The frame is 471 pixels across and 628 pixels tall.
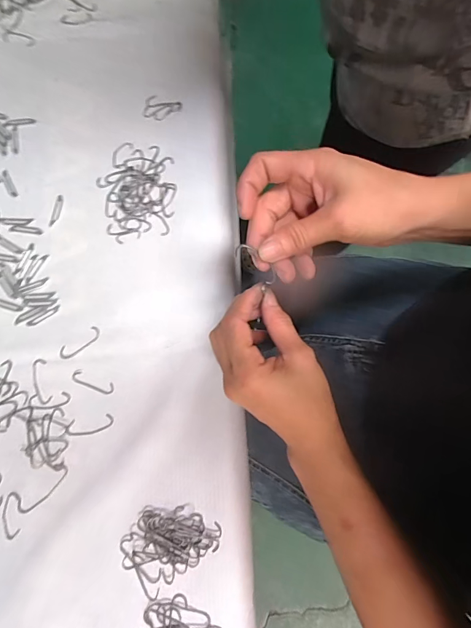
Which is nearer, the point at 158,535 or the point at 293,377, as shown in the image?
the point at 293,377

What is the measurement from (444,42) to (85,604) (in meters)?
0.567

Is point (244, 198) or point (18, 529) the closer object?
point (244, 198)

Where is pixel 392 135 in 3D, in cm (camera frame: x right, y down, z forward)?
(18.7, -21.3, 43.6)

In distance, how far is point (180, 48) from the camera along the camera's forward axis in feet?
1.350

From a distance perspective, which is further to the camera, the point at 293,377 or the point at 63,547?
the point at 63,547

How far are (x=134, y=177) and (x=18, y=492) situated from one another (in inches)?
12.25

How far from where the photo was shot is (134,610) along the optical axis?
292mm

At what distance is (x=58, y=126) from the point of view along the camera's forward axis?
389mm

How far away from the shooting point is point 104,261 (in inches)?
14.07

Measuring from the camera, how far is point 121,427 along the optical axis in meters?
0.325

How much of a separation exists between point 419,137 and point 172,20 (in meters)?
0.314

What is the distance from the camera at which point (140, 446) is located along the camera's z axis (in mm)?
322

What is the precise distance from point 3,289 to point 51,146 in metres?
0.160

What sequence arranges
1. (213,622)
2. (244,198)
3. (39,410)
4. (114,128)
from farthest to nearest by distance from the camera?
(114,128)
(39,410)
(213,622)
(244,198)

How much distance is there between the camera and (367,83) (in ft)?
1.371

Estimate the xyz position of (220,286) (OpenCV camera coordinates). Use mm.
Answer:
(-15, -26, 351)

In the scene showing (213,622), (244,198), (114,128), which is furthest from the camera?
(114,128)

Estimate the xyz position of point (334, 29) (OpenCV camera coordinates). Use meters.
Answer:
(0.108, -0.311, 0.401)

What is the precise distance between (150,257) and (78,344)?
0.106 metres

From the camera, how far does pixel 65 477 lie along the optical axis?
0.315 metres

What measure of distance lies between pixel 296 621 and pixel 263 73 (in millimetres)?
1858

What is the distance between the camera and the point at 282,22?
1.489m
